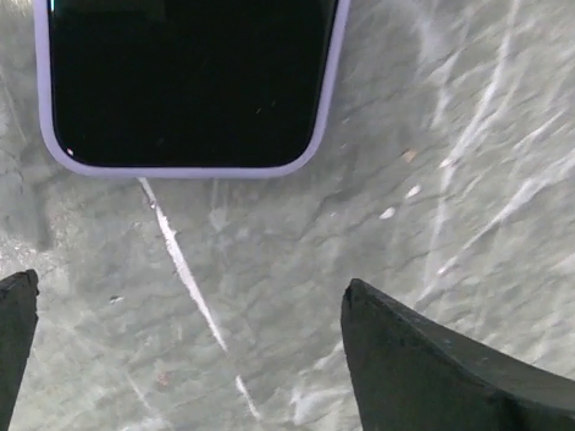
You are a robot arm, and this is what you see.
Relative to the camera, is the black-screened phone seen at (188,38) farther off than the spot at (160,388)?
no

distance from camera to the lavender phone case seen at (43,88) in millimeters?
126 millimeters

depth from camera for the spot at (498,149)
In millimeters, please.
182 millimeters

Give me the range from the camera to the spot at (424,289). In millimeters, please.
203 millimeters

